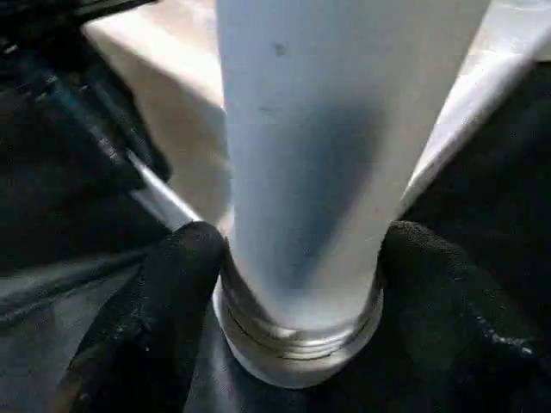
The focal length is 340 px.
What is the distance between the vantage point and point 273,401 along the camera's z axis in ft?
0.449

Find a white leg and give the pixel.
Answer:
(336, 154)

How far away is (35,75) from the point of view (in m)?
0.149

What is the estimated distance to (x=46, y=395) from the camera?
0.136m

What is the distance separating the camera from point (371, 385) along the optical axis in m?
0.143

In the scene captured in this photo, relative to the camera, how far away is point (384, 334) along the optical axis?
15.6cm

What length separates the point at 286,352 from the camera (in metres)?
0.108

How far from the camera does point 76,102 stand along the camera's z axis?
6.08 inches

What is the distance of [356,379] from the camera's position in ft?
0.472
